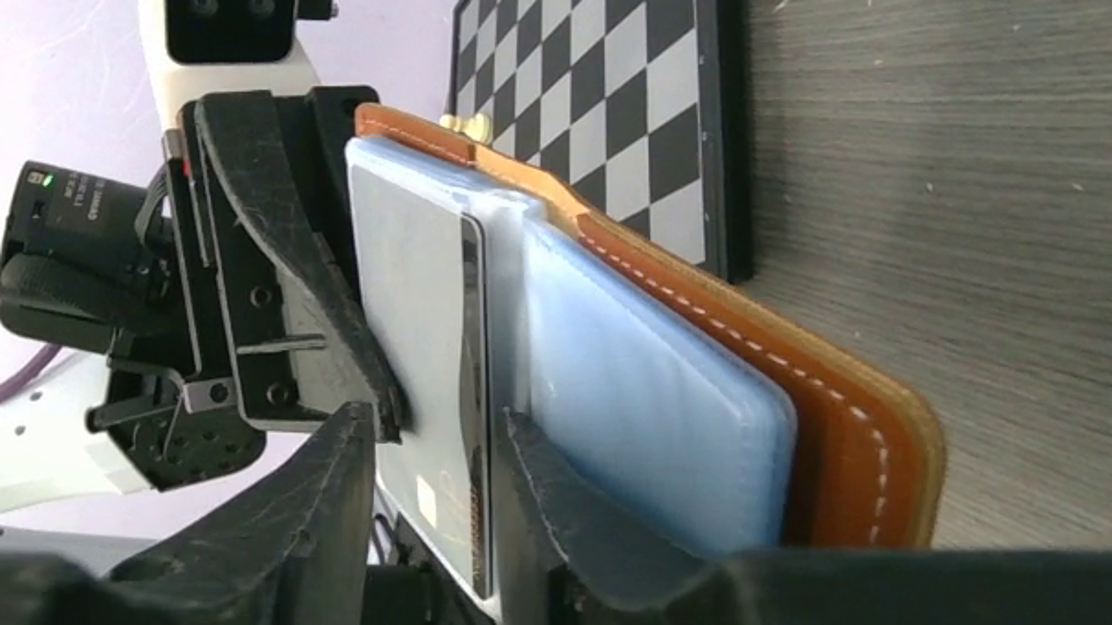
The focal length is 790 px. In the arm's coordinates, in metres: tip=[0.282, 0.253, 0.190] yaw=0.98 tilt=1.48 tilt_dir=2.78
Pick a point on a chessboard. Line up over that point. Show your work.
Chessboard: at (596, 11)
Where the gripper would land: (1047, 502)
Error right in the image: about -0.125 m
Error up in the image: about 0.291 m
Image right, in the arm's axes = (cos(yaw), sin(yaw)) = (cos(0.98), sin(0.98)) = (0.557, 0.830)
Image up, in the arm's axes = (-sin(yaw), cos(yaw)) = (-0.830, 0.557)
Move = error right * image right + error up * image up = -0.125 * (0.557, 0.830) + 0.291 * (-0.830, 0.557) = (-0.311, 0.058) m
Target = tip + move = (0.282, 0.253) + (-0.311, 0.058) = (-0.029, 0.311) m
Distance to move = sqrt((-0.311)^2 + 0.058^2) = 0.316 m
Lined up before the move (within 0.02 m)? 0.316 >= 0.02, so no
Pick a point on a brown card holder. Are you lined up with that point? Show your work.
Brown card holder: at (867, 479)
Where the gripper would land: (1047, 502)
Error right in the image: about 0.071 m, ignoring height (the point only appears left of the landing spot because of the viewpoint)
Error up in the image: about -0.026 m, ignoring height (the point only appears above the landing spot because of the viewpoint)
Image right, in the arm's axes = (cos(yaw), sin(yaw)) = (cos(0.98), sin(0.98)) = (0.557, 0.830)
Image up, in the arm's axes = (-sin(yaw), cos(yaw)) = (-0.830, 0.557)
Move = error right * image right + error up * image up = 0.071 * (0.557, 0.830) + (-0.026) * (-0.830, 0.557) = (0.061, 0.044) m
Target = tip + move = (0.282, 0.253) + (0.061, 0.044) = (0.343, 0.297) m
Distance to move = sqrt(0.061^2 + 0.044^2) = 0.075 m
Lined up (within 0.02 m)? 0.075 >= 0.02, so no
